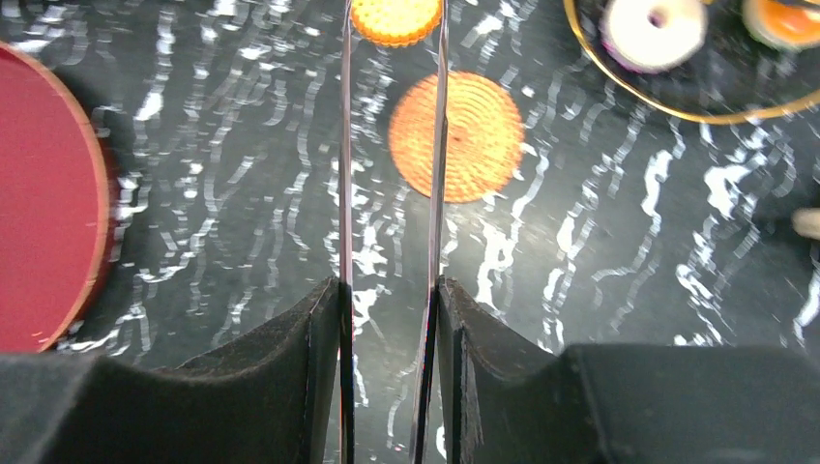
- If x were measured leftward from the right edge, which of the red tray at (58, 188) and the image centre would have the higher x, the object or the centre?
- the object
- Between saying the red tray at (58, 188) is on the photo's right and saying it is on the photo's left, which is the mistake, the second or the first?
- the first
